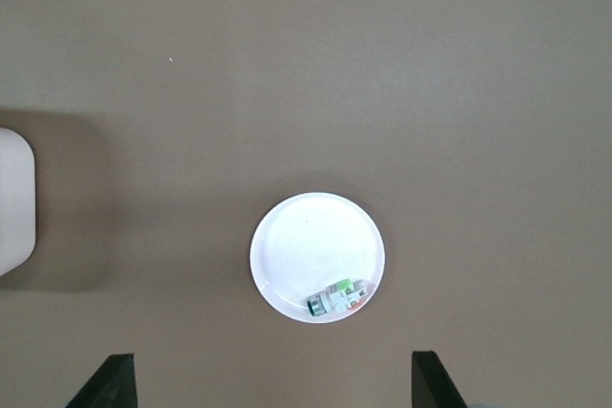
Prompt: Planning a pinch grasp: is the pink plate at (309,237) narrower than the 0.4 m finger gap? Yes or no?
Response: Yes

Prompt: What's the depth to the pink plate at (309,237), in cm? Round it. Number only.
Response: 66

